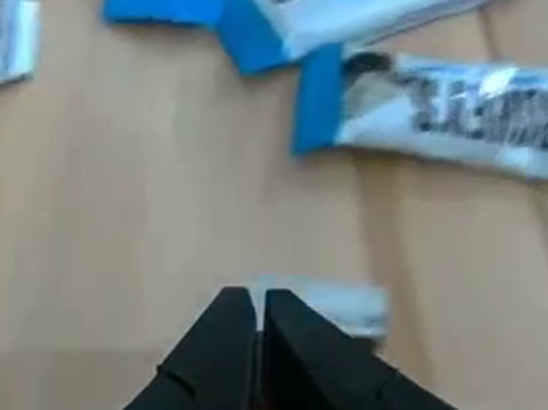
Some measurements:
Measured from the camera, the spot at pixel (106,38) is eighteen centimetres away.
The depth of the spot at pixel (118,403) is thirteen centimetres.
Seen from the camera, the spot at pixel (403,122) lies at a depth of sixteen centimetres.
The depth of the spot at pixel (371,86) is sixteen centimetres.
The distance between the lens and the spot at pixel (427,295) is fifteen centimetres.
